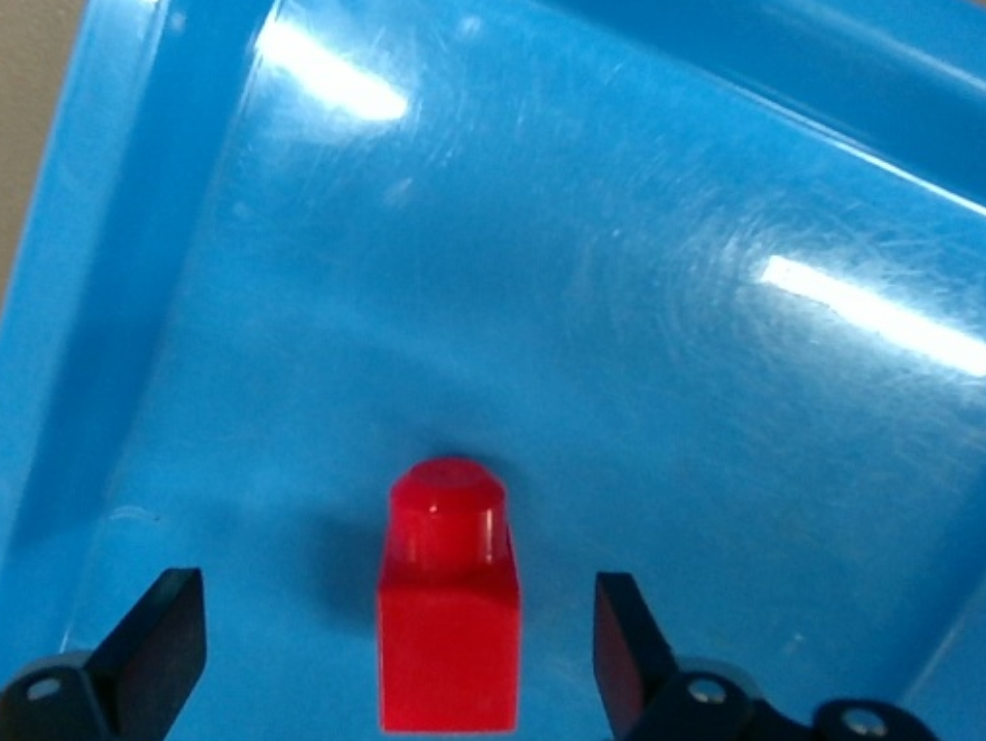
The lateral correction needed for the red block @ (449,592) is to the right.
